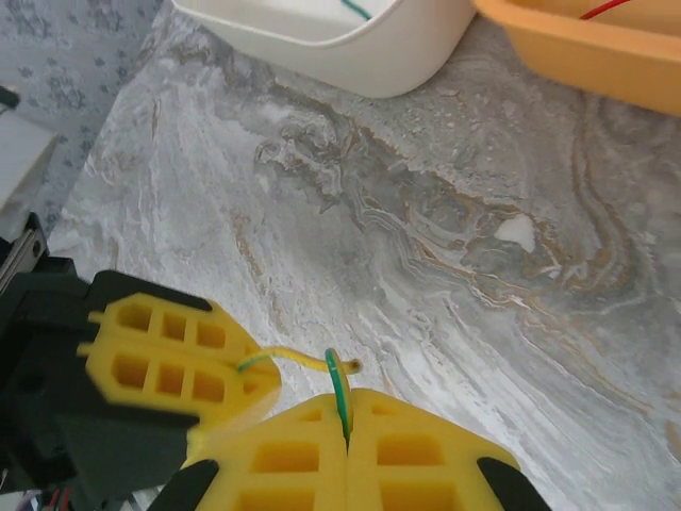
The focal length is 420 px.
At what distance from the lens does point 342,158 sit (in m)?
0.299

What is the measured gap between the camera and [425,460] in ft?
0.236

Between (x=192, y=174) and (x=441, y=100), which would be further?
(x=192, y=174)

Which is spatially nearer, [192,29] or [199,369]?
[199,369]

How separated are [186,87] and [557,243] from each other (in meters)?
0.395

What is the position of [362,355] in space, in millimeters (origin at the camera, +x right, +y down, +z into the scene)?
(12, 60, 254)

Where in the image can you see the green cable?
(337, 375)

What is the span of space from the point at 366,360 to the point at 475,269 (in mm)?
84

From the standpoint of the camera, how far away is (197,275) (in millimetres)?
356

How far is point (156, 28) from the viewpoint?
508 mm

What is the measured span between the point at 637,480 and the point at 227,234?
303 millimetres

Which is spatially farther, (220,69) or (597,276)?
(220,69)

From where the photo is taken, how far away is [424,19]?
22.2 cm

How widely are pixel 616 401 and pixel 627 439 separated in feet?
0.050

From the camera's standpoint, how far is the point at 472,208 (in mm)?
238

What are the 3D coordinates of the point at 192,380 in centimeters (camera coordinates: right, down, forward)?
(-4.6, 3.8, 12.7)

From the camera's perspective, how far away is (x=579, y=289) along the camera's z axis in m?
0.200

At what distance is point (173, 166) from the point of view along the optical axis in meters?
0.414
